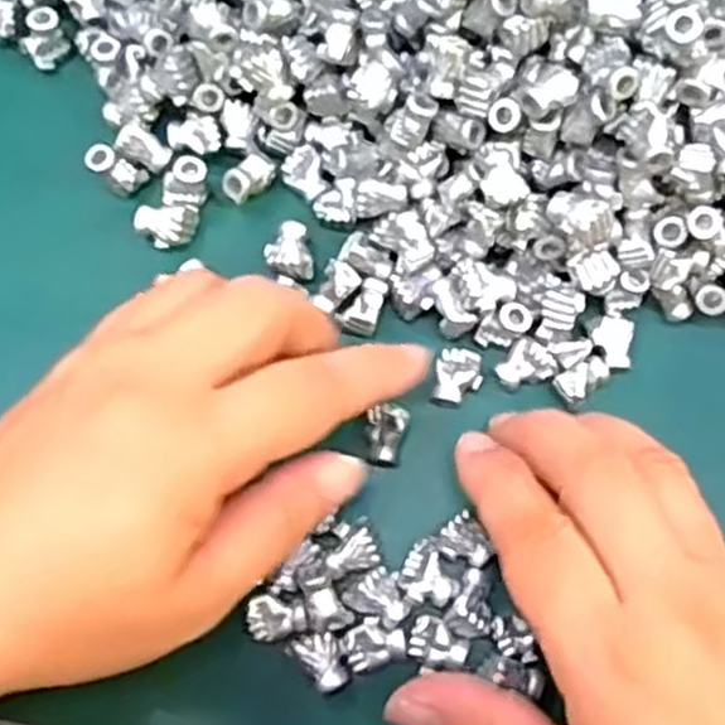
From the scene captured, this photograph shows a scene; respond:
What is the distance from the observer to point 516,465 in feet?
0.81

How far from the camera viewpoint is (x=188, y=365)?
0.754 ft

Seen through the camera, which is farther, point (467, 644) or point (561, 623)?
point (467, 644)

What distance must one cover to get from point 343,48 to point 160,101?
0.07 metres

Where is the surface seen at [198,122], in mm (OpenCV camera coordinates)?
(-54, -79, 306)

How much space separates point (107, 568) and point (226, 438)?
0.04 metres

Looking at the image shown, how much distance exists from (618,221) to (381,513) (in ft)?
0.37

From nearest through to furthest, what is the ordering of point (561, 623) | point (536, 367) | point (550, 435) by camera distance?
1. point (561, 623)
2. point (550, 435)
3. point (536, 367)

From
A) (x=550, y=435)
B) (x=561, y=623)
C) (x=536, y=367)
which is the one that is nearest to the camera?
(x=561, y=623)

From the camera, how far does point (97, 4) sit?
313mm

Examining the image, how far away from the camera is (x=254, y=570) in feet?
0.78

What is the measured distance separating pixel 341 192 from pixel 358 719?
160mm

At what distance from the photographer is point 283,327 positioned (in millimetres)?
246

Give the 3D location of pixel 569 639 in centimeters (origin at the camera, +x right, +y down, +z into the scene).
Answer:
(4.9, 6.6, 21.9)

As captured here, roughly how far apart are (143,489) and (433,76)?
142mm

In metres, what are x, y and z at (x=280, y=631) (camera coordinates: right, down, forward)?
(-0.023, 0.076, 0.268)

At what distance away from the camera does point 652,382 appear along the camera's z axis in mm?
282

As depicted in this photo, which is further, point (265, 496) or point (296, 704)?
point (296, 704)

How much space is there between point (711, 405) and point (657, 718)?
0.359 ft

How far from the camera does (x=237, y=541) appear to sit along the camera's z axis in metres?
0.23

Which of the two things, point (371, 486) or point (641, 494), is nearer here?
point (641, 494)

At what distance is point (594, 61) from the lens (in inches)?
10.27

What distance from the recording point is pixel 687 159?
0.25 meters
